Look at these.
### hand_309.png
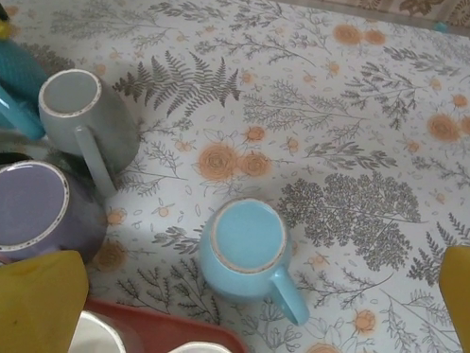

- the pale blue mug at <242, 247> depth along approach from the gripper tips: 5.3 in
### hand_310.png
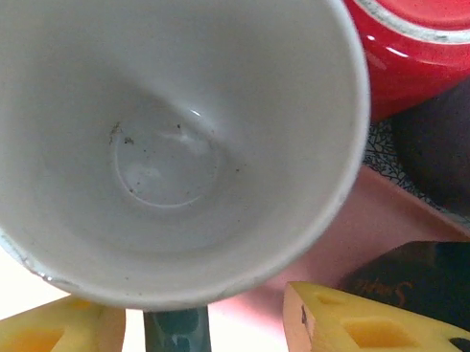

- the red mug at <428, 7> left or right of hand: right
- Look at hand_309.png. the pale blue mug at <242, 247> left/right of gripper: left
